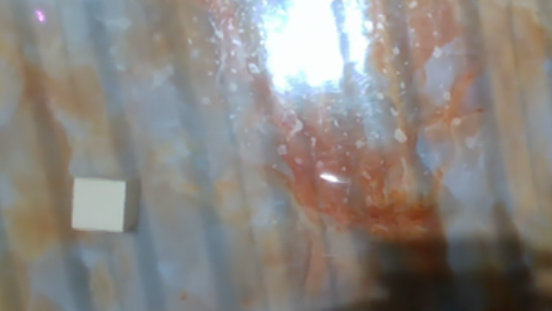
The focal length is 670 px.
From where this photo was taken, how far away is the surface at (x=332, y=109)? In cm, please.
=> 41.8cm.
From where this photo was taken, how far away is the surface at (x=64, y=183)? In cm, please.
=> 43.6cm.
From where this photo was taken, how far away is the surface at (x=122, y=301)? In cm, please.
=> 43.7cm.
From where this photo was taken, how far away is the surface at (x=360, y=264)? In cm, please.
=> 42.1cm.
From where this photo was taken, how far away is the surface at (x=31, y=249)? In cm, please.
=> 44.0cm.
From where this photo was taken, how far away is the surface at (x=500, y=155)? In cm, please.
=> 41.0cm.
